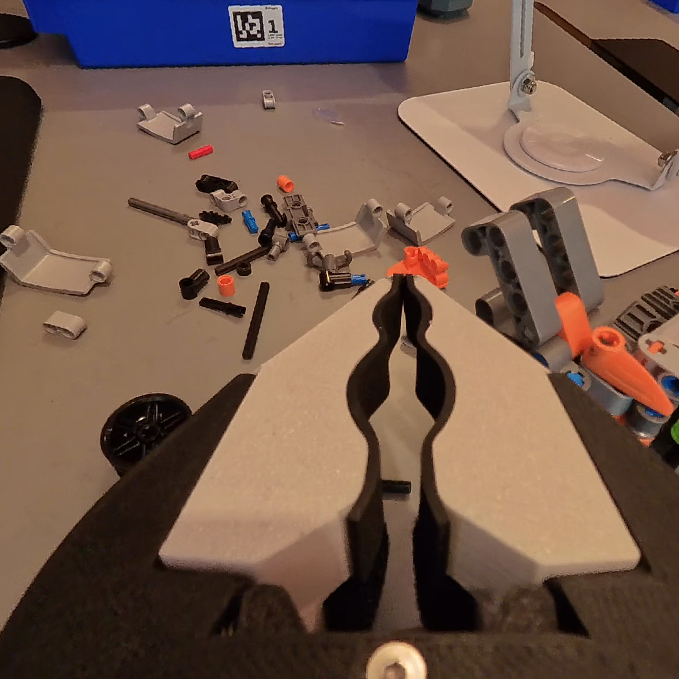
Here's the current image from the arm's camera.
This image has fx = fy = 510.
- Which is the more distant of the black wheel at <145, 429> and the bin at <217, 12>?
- The bin is more distant.
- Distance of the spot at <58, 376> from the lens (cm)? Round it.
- About 23 cm from the camera.
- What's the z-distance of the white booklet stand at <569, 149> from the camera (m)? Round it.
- Around 0.34 m.
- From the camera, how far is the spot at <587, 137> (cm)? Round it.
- Roughly 36 cm from the viewpoint.
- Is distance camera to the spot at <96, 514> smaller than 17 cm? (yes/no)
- yes
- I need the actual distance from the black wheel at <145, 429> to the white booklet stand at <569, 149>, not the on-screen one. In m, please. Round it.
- My estimate is 0.33 m.
